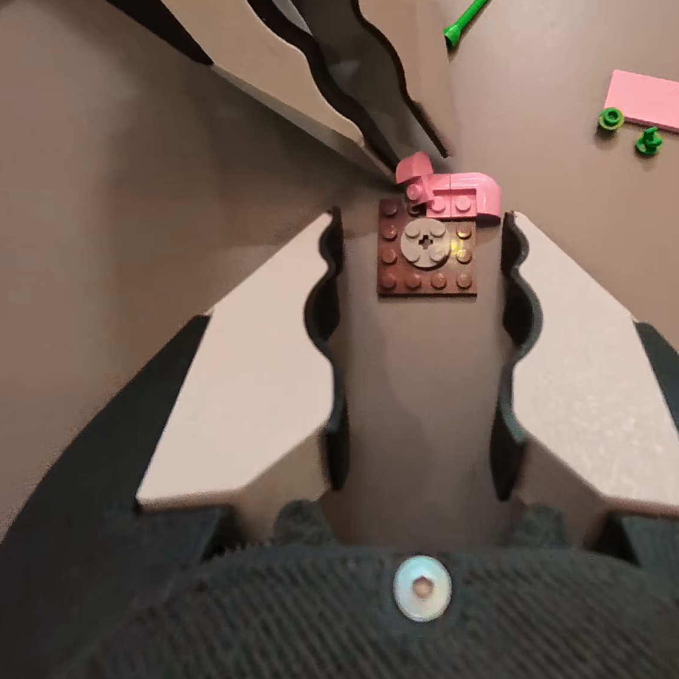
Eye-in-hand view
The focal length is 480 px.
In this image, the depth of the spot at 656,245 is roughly 5.1 in.
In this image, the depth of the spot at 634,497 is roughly 2.4 in.
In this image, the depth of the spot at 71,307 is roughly 7.5 in.
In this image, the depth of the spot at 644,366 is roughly 3.0 in.
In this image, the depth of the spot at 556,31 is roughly 5.5 in.
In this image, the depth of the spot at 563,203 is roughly 5.5 in.
